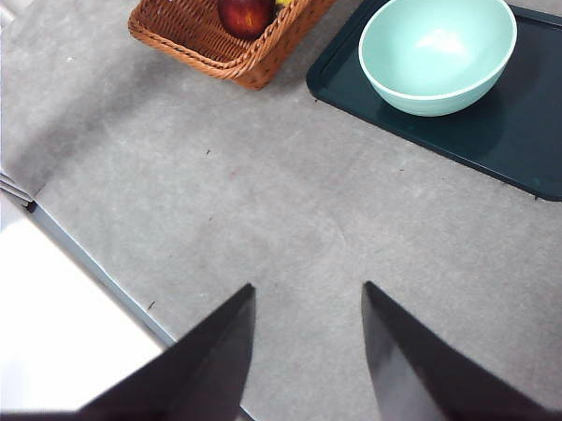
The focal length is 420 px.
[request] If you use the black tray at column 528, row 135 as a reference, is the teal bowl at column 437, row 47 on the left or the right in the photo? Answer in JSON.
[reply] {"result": "left"}
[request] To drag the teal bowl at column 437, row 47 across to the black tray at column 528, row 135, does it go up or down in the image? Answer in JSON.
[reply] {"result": "down"}
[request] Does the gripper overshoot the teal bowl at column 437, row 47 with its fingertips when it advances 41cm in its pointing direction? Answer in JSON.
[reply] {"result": true}
